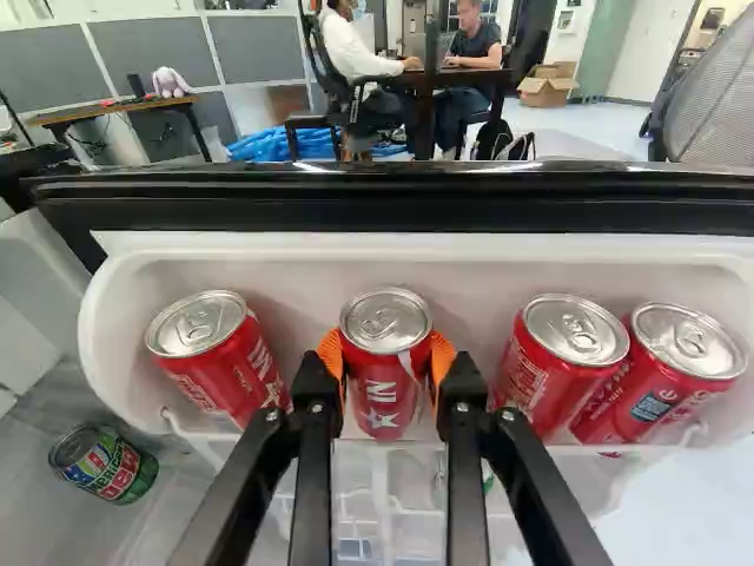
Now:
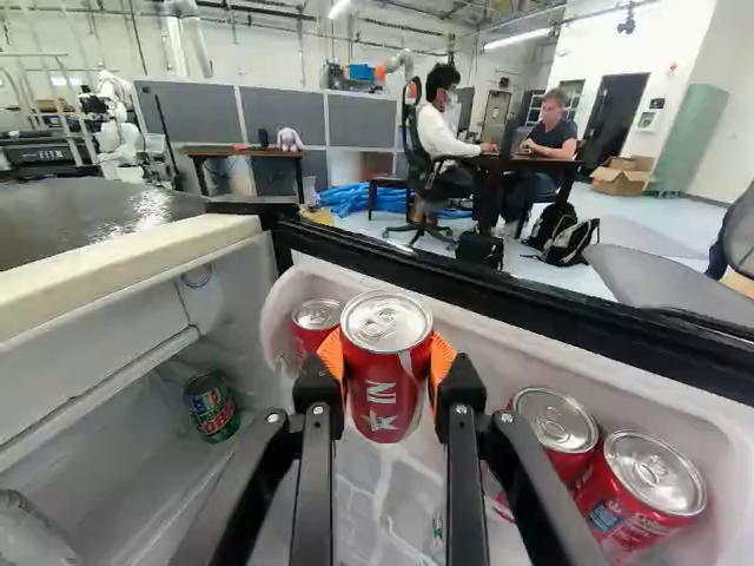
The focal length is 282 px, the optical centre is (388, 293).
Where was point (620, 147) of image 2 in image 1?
[542, 54]
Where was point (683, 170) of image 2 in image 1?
[603, 72]
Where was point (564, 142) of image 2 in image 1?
[490, 48]
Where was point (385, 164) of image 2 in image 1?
[300, 99]
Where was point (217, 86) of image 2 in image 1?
[57, 28]
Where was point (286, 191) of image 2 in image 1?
[186, 151]
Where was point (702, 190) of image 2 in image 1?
[622, 92]
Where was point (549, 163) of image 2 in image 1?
[478, 74]
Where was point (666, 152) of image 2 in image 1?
[586, 55]
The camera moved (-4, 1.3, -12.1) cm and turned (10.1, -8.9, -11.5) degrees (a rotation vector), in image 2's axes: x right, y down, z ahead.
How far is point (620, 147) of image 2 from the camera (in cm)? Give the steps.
In image 1: (542, 54)
Lens distortion: small
Without the rotation = (542, 54) rotated by (-10.1, 8.9, 11.5) degrees = (623, 146)
Disparity in x = 623 - 620 = 3 px, too small to triangulate
Depth ≈ 559.1 cm
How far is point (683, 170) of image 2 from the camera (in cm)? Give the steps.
In image 1: (603, 72)
Lens distortion: too large to triangulate
Depth ≈ 517.1 cm
